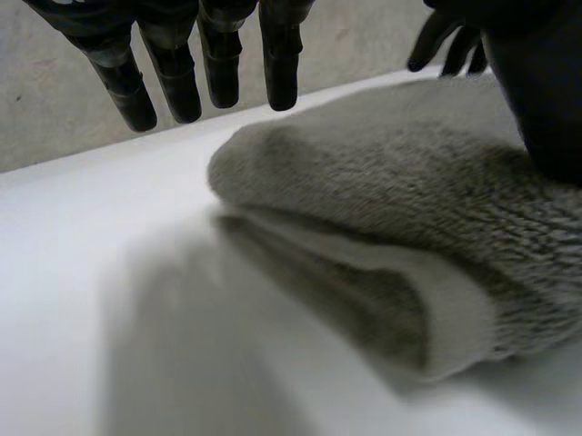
Pixel <43, 129> is at a depth of 54.7 cm.
The distance from the camera to pixel <15, 103> comes out to 52.3 cm.
Pixel <55, 143> and pixel <61, 146> sit about 1.0 cm from each other.
From the lens, pixel <60, 153> is about 56.6 cm away.
Between pixel <28, 136> and pixel <60, 153>, the distance is 4.7 cm.
The segment joining pixel <35, 126> and pixel <15, 103> has a length of 3.9 cm.
Pixel <35, 126> has a depth from the camera of 54.2 cm.
